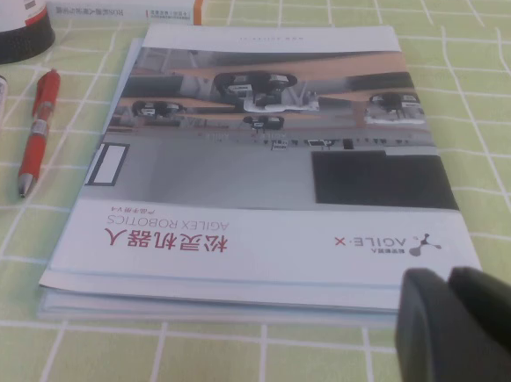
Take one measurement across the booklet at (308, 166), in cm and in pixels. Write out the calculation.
Actual size ≈ 21.0 cm
Endpoints: (91, 166), (444, 167)
Size in pixels = sqrt((444 - 91)^2 + (167 - 166)^2) = 353 px
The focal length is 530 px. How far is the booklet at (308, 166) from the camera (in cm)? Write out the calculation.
Depth = focal length * actual size / size in pixels = 530 * 21.0 / 353 = 31.5 cm
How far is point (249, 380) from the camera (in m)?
0.23
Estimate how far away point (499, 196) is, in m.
0.33
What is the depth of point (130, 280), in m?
0.26
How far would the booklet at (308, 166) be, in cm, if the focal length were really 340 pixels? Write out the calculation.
Depth = focal length * actual size / size in pixels = 340 * 21.0 / 353 = 20.2 cm
